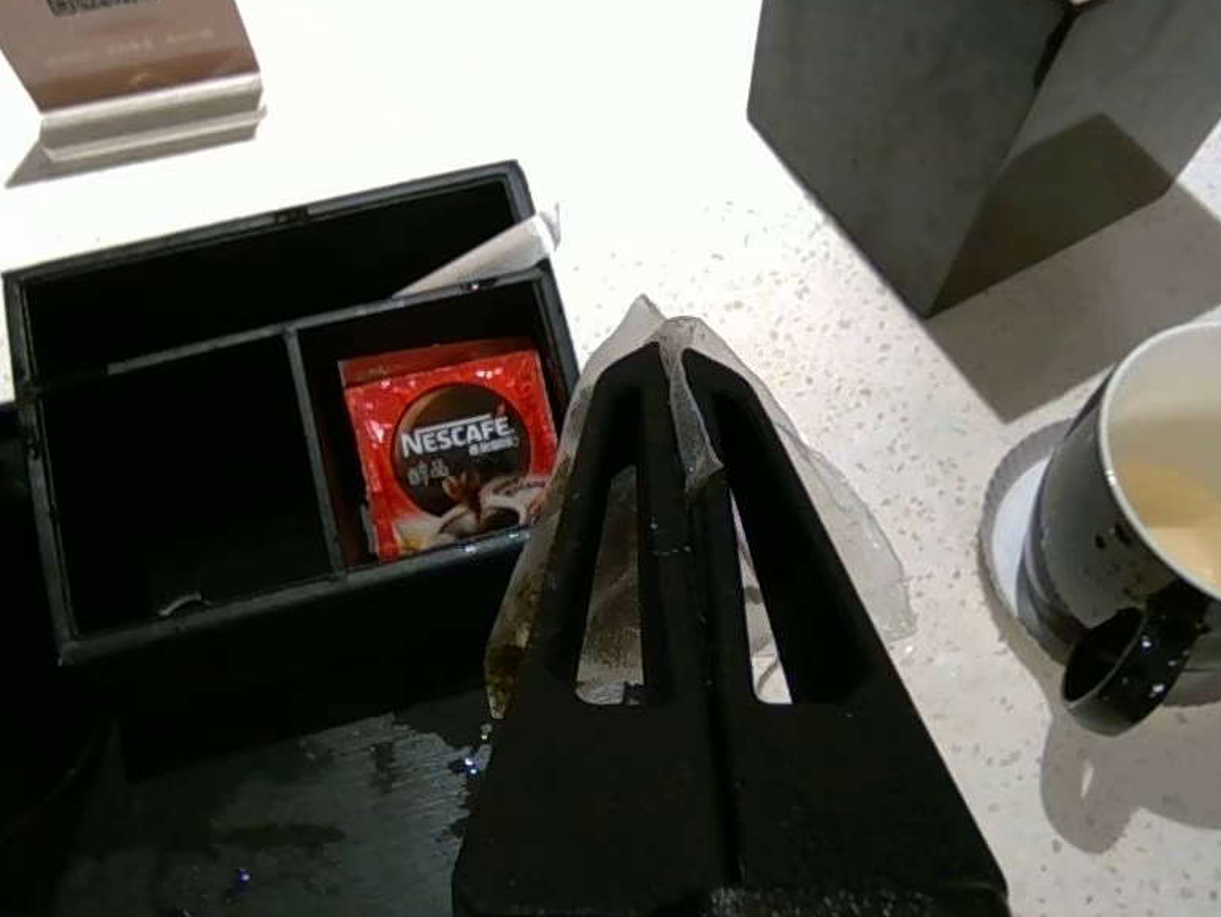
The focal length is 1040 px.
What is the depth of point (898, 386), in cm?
40.0
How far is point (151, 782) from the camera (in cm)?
33.3
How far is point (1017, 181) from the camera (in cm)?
34.7
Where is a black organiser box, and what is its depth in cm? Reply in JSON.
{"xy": [233, 605], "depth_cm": 29.4}
